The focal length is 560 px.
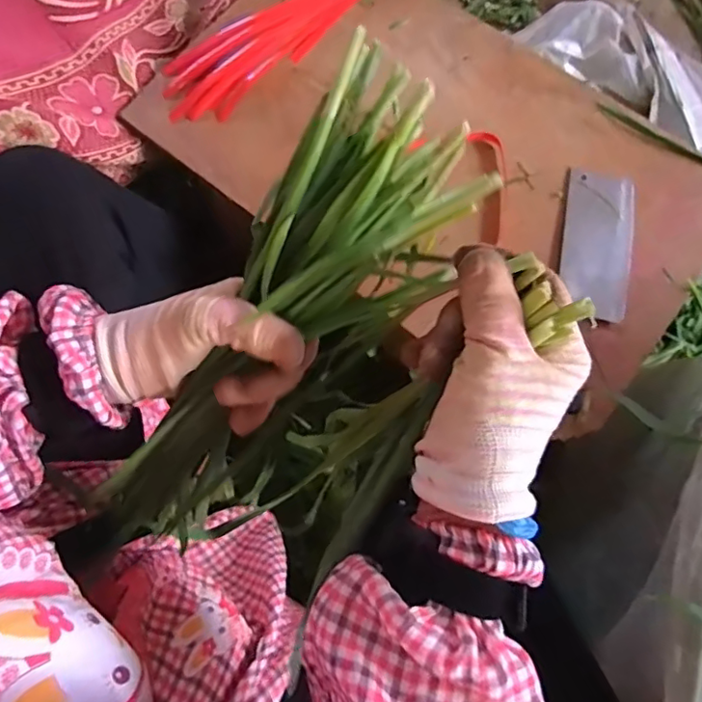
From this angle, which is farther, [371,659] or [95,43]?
[95,43]

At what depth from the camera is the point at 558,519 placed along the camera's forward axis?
0.684 meters

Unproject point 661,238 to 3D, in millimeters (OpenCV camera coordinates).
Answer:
(322, -117, 595)

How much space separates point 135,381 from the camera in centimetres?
34.0

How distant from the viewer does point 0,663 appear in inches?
9.28

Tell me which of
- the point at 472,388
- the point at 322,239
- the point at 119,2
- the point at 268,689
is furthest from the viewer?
the point at 119,2

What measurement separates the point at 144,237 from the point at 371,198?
40.5 centimetres

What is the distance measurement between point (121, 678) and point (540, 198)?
56.5 cm

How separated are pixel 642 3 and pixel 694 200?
0.695 m

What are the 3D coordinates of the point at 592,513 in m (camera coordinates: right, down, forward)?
(0.262, 0.177, 0.626)

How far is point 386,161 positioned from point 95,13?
556mm

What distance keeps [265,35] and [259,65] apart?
0.107 feet

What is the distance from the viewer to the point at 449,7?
0.691m

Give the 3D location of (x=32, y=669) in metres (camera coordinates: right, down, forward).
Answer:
(-0.148, 0.148, 0.253)

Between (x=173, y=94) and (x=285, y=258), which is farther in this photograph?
(x=173, y=94)

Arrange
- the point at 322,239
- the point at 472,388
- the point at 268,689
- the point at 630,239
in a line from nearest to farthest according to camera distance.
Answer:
the point at 472,388, the point at 322,239, the point at 268,689, the point at 630,239

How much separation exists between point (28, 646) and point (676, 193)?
68.0 cm

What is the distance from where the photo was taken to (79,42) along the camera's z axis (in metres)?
0.603

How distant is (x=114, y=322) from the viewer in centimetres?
33.4

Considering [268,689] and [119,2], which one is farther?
[119,2]

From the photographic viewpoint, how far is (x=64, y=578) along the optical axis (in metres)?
0.324

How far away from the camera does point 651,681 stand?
440 mm

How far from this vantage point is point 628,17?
2.660 ft
